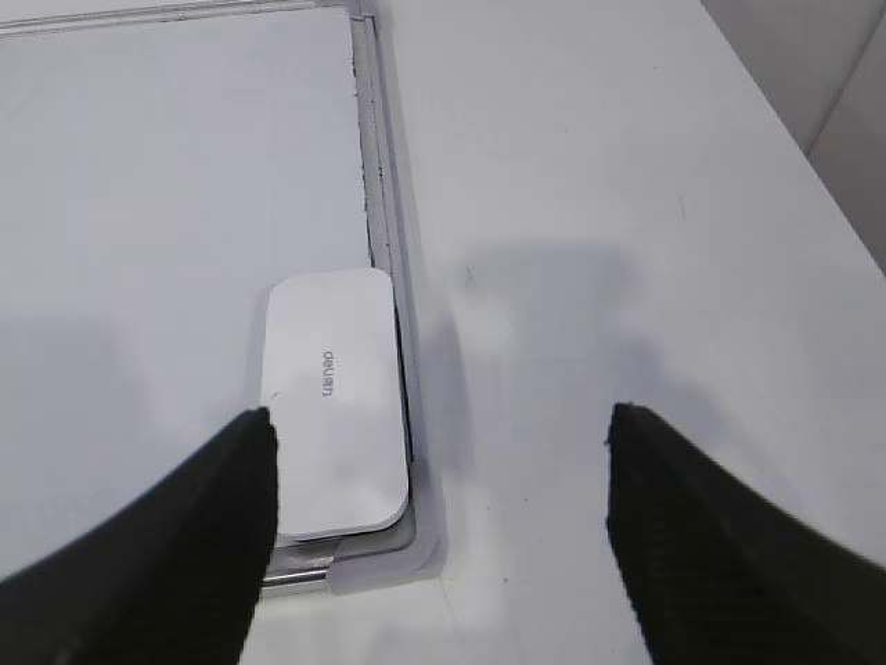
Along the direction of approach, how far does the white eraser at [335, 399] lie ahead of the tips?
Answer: about 0.147 m
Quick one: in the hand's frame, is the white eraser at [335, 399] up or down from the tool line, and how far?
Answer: 0.081 m down
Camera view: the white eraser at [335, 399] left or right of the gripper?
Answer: left
